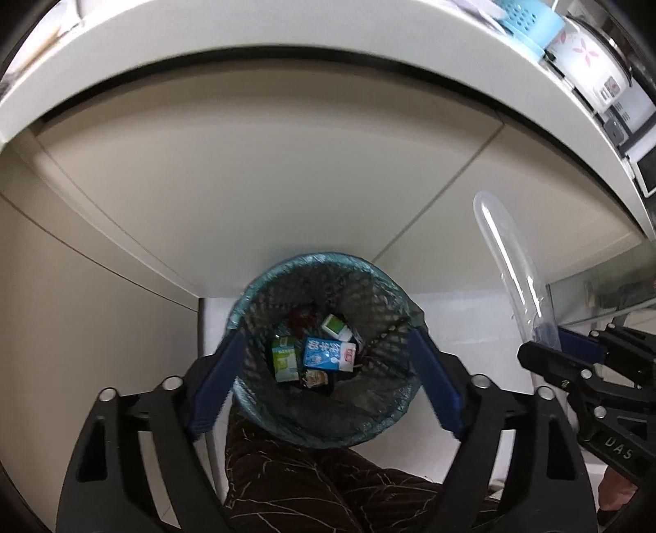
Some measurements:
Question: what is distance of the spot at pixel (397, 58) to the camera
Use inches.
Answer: Close to 3.4 in.

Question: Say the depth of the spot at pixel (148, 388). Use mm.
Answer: Depth: 351 mm.

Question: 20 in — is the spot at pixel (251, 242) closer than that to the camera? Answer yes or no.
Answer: Yes.

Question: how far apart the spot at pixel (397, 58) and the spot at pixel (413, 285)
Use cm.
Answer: Looks like 62.5 cm.

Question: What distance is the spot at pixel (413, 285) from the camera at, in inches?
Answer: Maybe 25.9 in.

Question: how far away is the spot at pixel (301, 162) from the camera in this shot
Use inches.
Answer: I'd estimate 7.5 in.

